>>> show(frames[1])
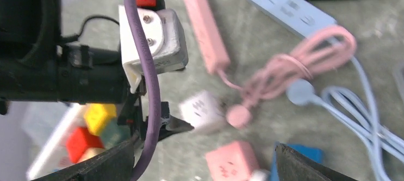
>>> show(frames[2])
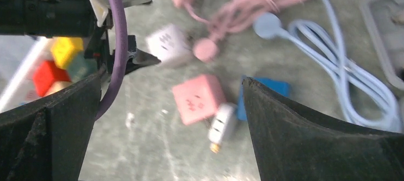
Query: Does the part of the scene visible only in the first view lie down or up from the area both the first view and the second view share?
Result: up
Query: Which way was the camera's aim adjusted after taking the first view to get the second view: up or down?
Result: down
